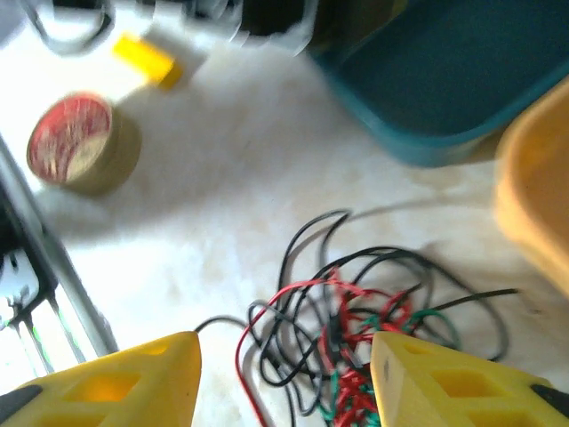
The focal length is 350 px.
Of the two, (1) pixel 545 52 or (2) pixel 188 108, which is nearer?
(1) pixel 545 52

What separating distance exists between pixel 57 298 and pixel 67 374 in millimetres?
303

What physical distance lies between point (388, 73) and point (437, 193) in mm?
111

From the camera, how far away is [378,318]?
0.234 m

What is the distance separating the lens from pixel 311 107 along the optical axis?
0.303 metres

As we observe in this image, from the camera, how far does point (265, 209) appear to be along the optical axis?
288 millimetres

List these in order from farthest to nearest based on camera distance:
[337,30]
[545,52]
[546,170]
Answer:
1. [545,52]
2. [546,170]
3. [337,30]

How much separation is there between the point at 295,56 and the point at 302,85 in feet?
0.112

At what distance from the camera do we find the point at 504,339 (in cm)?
21.7

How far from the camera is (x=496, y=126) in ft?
0.628

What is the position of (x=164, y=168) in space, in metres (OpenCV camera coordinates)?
(-0.113, -0.046, 0.328)

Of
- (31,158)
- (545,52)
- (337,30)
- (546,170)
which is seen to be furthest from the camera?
(31,158)

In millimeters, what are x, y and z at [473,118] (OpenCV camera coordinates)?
(140, -73, 257)

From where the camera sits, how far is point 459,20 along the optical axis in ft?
0.938

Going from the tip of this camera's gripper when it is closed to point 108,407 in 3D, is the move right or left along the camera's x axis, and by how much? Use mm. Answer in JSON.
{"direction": "left", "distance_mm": 30}

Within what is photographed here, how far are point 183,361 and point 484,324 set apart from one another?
8.35 inches

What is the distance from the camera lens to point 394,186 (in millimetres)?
264

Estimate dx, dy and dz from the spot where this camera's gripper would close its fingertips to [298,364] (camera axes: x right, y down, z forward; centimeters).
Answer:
(0.9, 6.7, 14.9)

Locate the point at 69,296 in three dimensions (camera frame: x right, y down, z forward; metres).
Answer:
(-0.196, 0.072, 0.316)

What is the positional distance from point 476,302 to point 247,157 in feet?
0.682

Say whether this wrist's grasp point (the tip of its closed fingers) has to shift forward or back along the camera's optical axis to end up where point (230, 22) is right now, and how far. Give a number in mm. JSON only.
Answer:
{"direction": "forward", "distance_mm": 34}

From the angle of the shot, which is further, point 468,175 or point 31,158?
point 31,158

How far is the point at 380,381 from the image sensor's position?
0.286 feet

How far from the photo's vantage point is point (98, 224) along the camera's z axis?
13.01 inches

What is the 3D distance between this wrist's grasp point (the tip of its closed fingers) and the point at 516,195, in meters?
0.153

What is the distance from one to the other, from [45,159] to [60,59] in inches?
7.05
